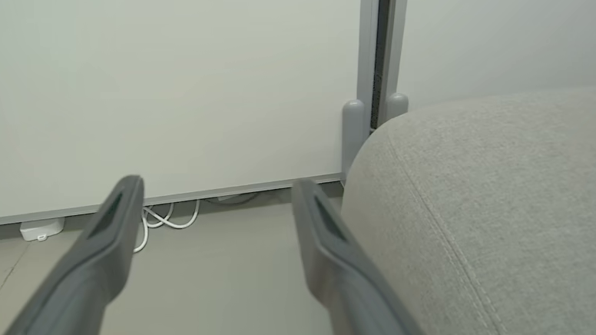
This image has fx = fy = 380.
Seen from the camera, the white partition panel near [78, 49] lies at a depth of 578 millimeters.
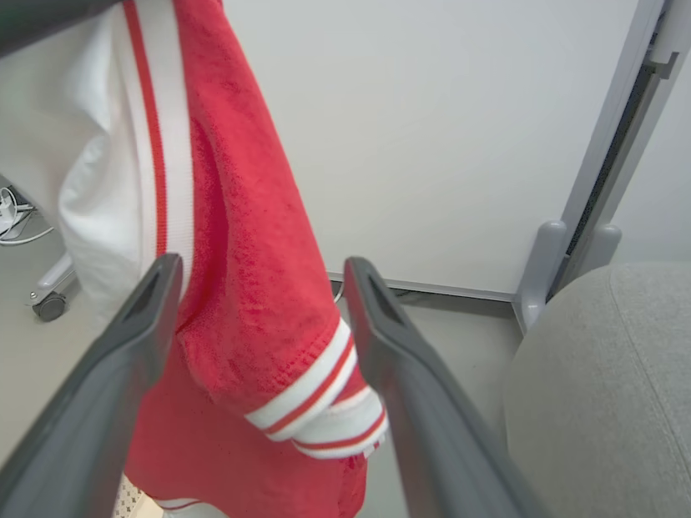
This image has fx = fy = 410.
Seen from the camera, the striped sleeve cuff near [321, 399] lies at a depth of 132 millimeters.
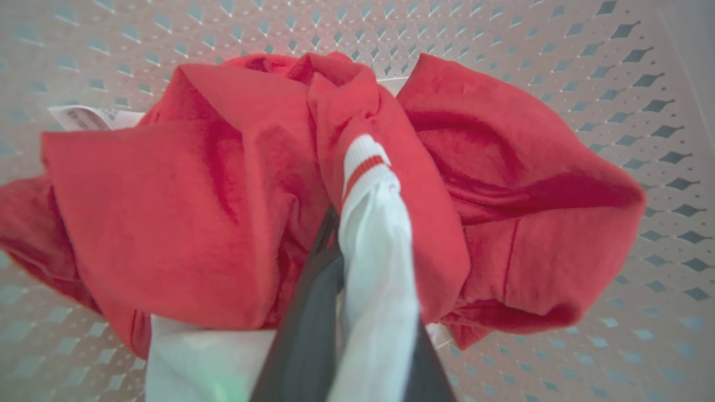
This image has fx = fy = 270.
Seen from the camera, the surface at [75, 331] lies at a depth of 106 millimeters.
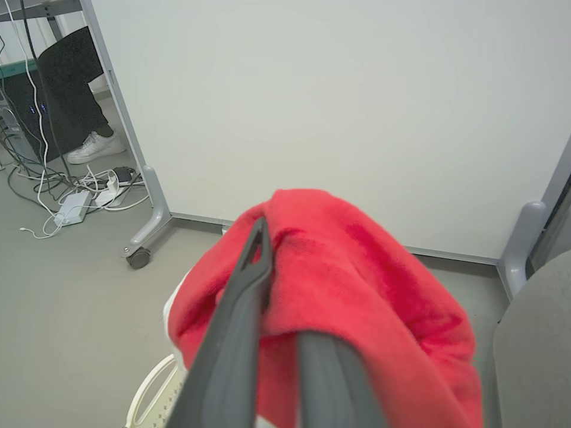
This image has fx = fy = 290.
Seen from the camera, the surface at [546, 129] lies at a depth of 499 millimeters.
